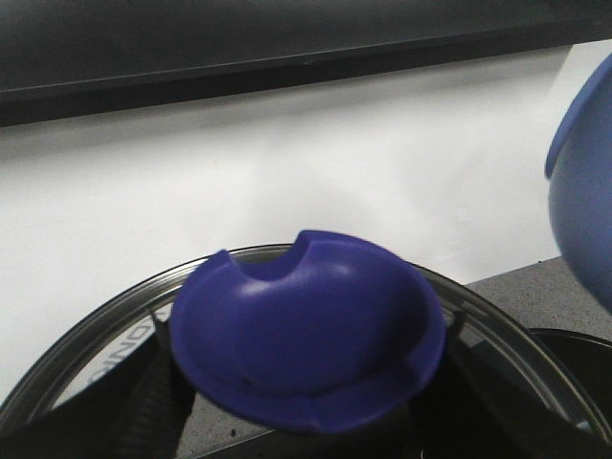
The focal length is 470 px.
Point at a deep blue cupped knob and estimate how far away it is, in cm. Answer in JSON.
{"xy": [306, 338], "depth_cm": 10.3}
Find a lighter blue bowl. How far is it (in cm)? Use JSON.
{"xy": [585, 191], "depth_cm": 22.0}
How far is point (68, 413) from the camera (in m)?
0.069
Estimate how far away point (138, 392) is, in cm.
9.0
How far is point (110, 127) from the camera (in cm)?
34.5
